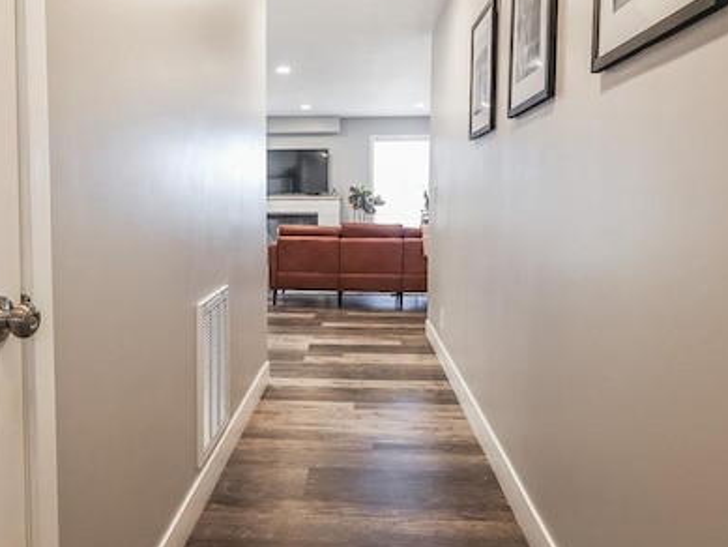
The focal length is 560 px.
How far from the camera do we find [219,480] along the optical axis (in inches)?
88.3

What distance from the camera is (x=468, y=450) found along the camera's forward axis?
2599mm

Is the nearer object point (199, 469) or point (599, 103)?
point (599, 103)

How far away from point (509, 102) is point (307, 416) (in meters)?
1.79

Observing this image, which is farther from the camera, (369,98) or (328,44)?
(369,98)

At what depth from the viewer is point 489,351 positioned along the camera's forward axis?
8.16ft

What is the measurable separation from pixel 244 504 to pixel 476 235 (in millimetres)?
1578

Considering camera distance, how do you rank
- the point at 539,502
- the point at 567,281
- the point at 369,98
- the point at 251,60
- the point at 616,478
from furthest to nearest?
the point at 369,98 > the point at 251,60 > the point at 539,502 > the point at 567,281 > the point at 616,478

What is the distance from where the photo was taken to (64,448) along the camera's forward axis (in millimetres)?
1070

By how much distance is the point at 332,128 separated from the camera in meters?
9.49

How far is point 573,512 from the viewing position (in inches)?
61.3

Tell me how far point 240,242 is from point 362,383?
131cm

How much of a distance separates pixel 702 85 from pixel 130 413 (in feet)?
4.53

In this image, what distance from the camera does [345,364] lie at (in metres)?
3.82

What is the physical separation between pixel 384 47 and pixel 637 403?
14.8 feet

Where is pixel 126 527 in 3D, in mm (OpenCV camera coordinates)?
(-591, 623, 1395)

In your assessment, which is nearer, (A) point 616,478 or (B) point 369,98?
(A) point 616,478

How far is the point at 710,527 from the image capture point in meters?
0.99

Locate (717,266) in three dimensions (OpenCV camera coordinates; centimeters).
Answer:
(55, -1, 93)

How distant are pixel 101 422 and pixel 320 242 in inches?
180

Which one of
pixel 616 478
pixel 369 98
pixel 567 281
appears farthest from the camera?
pixel 369 98

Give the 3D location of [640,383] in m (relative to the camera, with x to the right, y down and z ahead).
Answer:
(0.54, 0.21, 1.19)

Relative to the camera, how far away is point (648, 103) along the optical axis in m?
1.12
